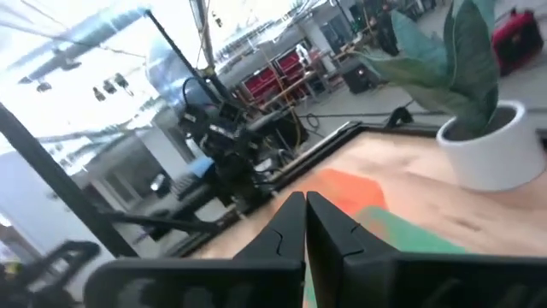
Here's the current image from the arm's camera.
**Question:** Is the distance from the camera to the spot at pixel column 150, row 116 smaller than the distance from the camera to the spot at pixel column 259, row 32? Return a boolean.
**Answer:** True

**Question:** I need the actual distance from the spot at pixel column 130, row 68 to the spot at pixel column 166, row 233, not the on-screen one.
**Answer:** 3.01 meters.

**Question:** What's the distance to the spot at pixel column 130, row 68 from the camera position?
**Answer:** 3.21 meters.

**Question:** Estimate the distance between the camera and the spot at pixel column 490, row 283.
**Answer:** 0.03 meters.

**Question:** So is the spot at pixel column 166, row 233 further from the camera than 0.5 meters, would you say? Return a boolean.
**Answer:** True

